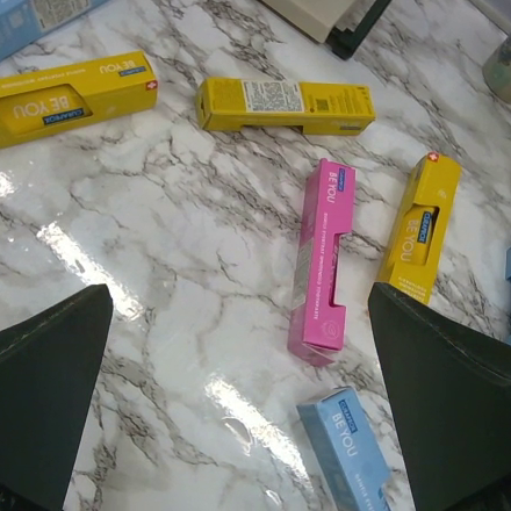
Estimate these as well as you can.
Prompt: In this image, should the gripper shift left or right to narrow the gap between itself and the pink carton at column 316, row 319?
[A] right [B] left
Response: [A] right

Prompt: right or left: the light blue carton at column 337, row 424 position relative to gripper in the photo?
[A] left [B] right
Response: [B] right

Prompt: For the light blue carton at column 337, row 424 to reach the pink carton at column 316, row 319, which vertical direction in the image does it need to move?
[A] down [B] up
Response: [B] up

Prompt: Say the robot moves its gripper 37 mm forward in the direction it's pointing. Would the fingertips end up past where they'd be level with the light blue carton at column 337, row 424?
[A] Yes [B] No
Response: [A] Yes

